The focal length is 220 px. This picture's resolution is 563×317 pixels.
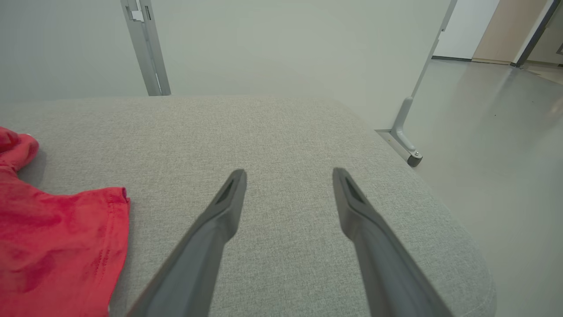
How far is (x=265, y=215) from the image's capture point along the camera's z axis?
227mm

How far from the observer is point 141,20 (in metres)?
0.577

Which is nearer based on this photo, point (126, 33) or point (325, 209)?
point (325, 209)

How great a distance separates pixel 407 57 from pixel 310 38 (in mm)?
414

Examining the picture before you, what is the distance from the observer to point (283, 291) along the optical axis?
0.176 m

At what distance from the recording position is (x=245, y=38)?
66.4cm

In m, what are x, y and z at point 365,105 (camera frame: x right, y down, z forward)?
(0.366, -0.221, 0.930)

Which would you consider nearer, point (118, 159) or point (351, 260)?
point (351, 260)

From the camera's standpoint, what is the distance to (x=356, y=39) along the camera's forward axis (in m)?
0.738

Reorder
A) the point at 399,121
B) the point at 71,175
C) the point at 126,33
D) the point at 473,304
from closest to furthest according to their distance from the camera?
1. the point at 473,304
2. the point at 71,175
3. the point at 126,33
4. the point at 399,121

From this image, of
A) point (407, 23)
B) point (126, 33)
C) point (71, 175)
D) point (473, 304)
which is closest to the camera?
point (473, 304)

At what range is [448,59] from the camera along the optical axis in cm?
292.3

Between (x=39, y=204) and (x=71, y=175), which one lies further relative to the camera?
(x=71, y=175)

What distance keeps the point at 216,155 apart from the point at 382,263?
0.842ft

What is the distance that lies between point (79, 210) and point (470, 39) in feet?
13.644

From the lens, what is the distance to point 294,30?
67.7 centimetres

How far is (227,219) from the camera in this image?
0.084 m

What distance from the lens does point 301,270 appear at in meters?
0.191

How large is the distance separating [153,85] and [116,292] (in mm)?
680

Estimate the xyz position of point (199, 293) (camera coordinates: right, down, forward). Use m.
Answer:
(-0.024, 0.039, 0.061)

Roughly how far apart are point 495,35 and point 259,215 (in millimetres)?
4297

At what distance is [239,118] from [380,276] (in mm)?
345

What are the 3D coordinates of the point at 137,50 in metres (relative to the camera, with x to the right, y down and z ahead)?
(-0.416, -0.310, 0.614)
